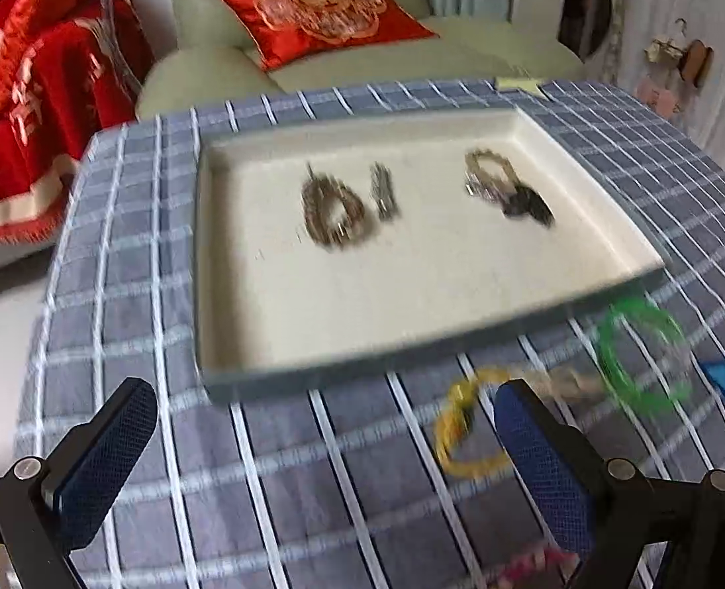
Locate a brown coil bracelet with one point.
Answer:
(334,213)

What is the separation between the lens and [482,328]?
7.33 inches

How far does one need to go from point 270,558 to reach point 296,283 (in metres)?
0.150

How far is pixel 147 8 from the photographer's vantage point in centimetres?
107.0

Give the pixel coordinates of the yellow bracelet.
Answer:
(460,431)

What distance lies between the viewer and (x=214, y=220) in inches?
10.50

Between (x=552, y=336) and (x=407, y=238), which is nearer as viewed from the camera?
(x=552, y=336)

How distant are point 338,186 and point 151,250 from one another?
0.450 feet

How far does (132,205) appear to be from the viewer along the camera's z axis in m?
0.278

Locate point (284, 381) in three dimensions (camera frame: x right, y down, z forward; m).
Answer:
(-0.034, 0.039, 0.176)

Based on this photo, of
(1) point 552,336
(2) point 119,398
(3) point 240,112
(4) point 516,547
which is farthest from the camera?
(3) point 240,112

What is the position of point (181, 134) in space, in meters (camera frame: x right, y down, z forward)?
(-0.177, -0.156, 0.352)

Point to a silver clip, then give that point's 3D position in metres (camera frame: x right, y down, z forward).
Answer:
[382, 199], at (0.014, -0.065, 0.277)

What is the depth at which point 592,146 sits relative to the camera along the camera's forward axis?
0.372 m

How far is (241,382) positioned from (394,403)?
74 mm

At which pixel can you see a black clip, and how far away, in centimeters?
(524, 202), 27.5 centimeters

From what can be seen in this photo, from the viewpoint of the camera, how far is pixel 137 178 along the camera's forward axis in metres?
0.302

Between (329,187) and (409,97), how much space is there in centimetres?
21.4

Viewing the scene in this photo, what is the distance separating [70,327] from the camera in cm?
20.4

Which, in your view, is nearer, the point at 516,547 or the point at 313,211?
the point at 516,547

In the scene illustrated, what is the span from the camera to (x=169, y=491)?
160mm

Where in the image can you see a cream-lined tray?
(387,302)
